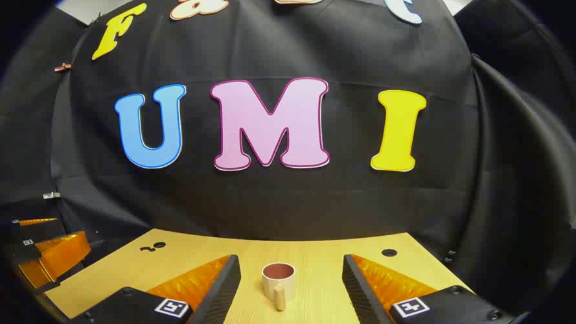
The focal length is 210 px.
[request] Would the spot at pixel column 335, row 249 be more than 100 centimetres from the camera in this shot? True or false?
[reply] false
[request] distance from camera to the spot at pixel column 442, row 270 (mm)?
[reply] 396 millimetres
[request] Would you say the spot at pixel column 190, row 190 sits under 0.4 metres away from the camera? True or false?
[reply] false
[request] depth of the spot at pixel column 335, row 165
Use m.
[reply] 0.643 metres
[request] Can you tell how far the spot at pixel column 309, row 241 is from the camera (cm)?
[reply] 72.5 centimetres
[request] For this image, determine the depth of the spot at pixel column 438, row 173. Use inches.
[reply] 24.9 inches
